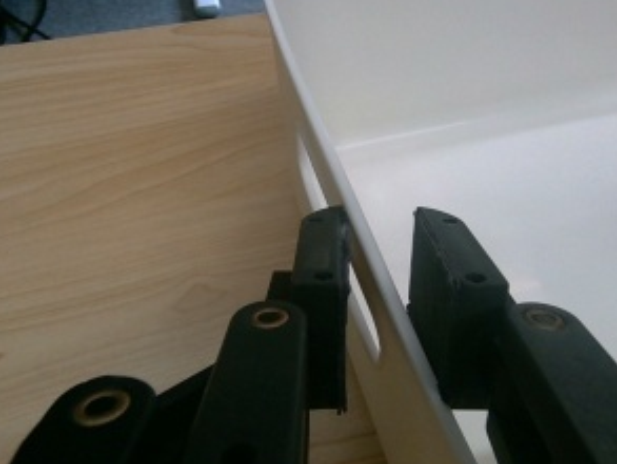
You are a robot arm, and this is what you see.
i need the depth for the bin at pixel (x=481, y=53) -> 215 mm
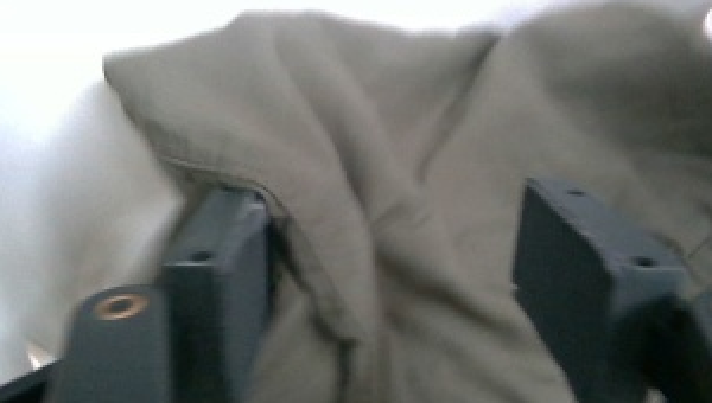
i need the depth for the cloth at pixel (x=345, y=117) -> 170 mm
